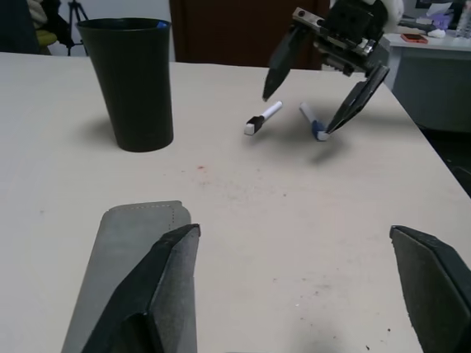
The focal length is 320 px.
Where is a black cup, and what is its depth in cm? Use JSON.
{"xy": [127, 49], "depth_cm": 26.9}
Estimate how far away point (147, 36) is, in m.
0.272
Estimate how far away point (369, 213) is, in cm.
26.2
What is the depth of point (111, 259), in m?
0.176
